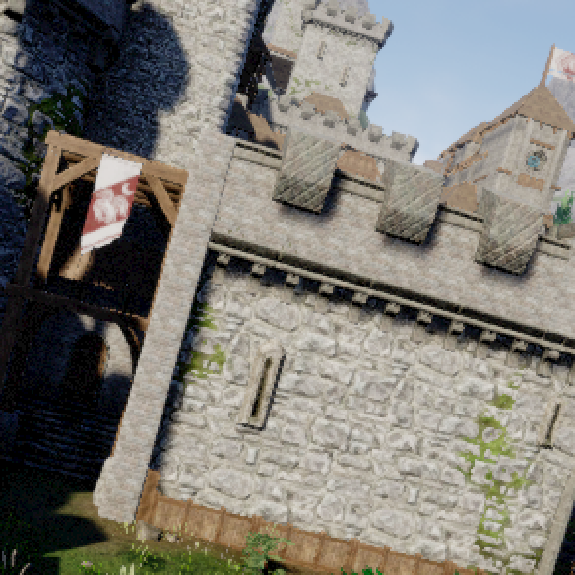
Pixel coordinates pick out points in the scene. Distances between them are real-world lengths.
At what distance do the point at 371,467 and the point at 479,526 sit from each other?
386 centimetres

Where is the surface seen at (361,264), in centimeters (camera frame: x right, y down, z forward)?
(197, -53, 1792)

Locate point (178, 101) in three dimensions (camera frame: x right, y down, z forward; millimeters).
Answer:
(-4066, -6628, 23607)

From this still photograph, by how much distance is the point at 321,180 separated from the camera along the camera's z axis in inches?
679

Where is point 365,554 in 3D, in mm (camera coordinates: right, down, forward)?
(2254, 7839, 17920)

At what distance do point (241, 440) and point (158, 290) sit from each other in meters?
4.83

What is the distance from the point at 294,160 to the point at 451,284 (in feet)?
18.6

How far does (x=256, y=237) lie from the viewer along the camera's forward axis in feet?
56.9

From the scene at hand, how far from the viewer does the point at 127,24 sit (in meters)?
23.4

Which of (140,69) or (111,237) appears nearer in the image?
(111,237)

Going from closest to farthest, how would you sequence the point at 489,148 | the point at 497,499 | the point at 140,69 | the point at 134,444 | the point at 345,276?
1. the point at 134,444
2. the point at 345,276
3. the point at 497,499
4. the point at 140,69
5. the point at 489,148

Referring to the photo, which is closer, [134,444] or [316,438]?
[134,444]

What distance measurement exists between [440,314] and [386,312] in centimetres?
151

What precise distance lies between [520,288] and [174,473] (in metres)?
11.2

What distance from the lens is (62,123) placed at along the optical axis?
2047cm

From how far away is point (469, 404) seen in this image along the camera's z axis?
62.2ft

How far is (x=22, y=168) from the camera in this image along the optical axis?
768 inches

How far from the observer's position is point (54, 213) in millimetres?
19784

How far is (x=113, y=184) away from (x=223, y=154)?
10.3 ft

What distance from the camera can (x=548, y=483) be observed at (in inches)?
762

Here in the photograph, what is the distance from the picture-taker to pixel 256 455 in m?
17.6

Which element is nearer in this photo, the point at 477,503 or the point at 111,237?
the point at 111,237

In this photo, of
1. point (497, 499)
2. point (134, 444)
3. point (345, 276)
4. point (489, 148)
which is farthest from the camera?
point (489, 148)
